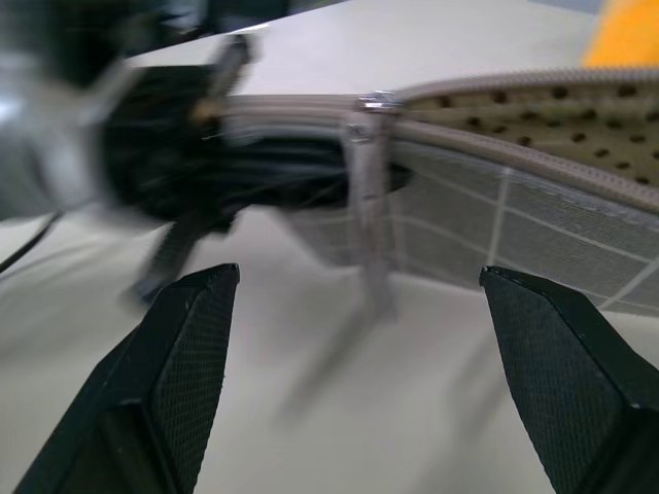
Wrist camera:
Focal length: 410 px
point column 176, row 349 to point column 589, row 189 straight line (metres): 0.112
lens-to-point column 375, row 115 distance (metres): 0.108
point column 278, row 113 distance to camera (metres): 0.122
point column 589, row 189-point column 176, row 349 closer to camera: point column 176, row 349
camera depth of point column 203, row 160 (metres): 0.135
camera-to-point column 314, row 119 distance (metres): 0.119
